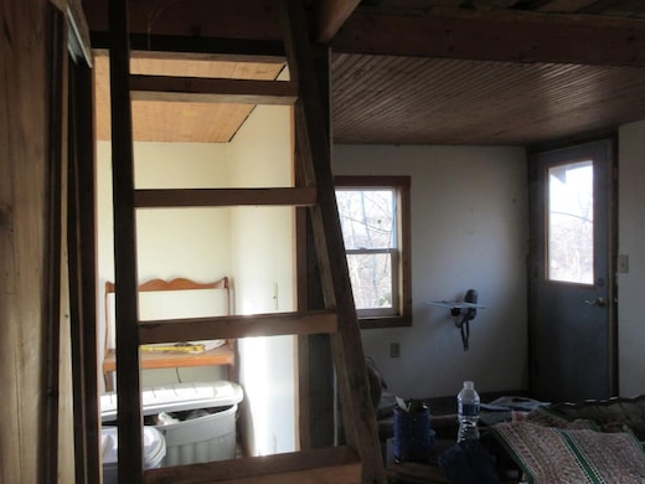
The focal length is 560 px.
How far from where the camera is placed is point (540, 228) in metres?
4.74

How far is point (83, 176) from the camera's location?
1.77 meters

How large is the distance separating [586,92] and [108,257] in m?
3.47

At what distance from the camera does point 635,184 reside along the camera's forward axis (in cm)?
389

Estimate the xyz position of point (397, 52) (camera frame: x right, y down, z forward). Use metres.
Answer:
(0.27, -0.67, 2.01)

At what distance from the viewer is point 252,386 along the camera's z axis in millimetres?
3605

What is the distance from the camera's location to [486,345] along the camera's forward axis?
479 centimetres

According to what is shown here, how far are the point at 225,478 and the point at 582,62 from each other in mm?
2010

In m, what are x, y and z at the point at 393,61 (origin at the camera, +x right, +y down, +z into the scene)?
(0.29, -0.72, 2.27)

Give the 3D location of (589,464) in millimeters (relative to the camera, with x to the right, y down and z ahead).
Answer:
(769, 641, 1603)

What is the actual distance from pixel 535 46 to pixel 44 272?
1.85 metres

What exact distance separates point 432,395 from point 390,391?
1.23 feet

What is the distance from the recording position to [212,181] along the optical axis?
4470mm

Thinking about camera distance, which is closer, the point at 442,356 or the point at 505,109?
the point at 505,109

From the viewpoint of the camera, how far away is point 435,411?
4343 mm

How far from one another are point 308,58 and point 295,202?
0.44 metres

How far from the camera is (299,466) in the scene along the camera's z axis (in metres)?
1.07

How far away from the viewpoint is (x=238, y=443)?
4.17 metres

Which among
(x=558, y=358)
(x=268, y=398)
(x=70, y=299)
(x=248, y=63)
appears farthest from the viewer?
(x=558, y=358)

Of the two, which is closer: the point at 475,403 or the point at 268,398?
the point at 475,403

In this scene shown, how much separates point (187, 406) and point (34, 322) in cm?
261

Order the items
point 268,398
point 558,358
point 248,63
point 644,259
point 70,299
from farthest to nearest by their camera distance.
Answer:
point 558,358, point 644,259, point 268,398, point 248,63, point 70,299
